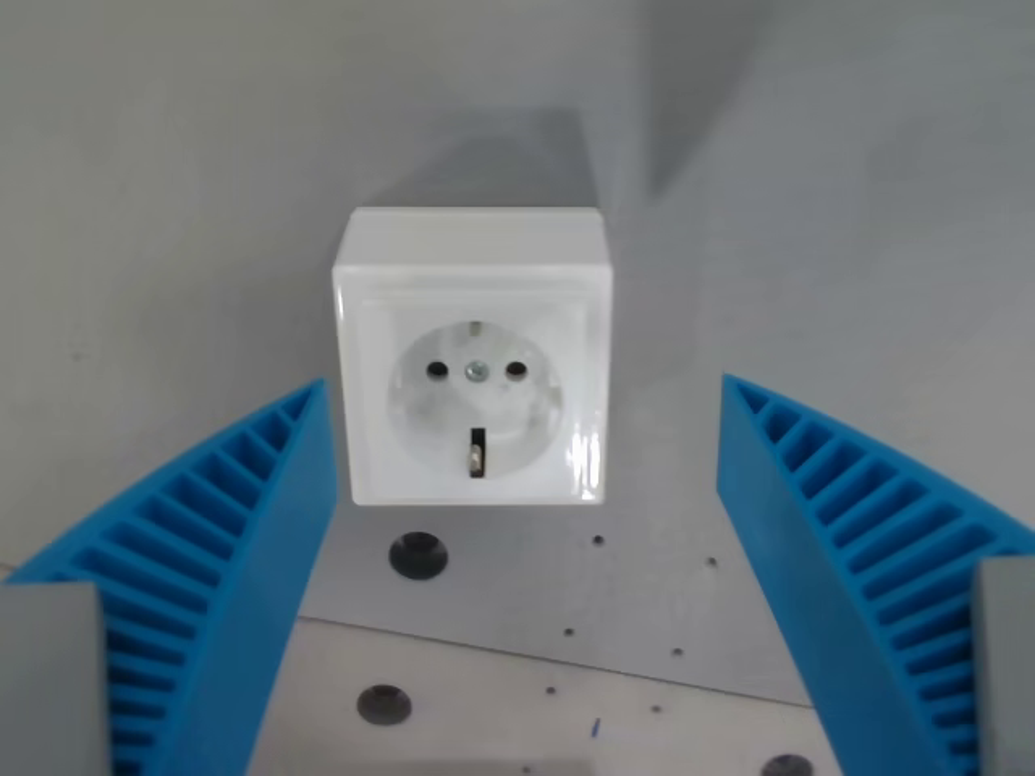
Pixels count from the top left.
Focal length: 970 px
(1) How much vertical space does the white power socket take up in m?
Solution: 0.050
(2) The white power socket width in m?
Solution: 0.060
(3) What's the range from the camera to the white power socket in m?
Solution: 0.229
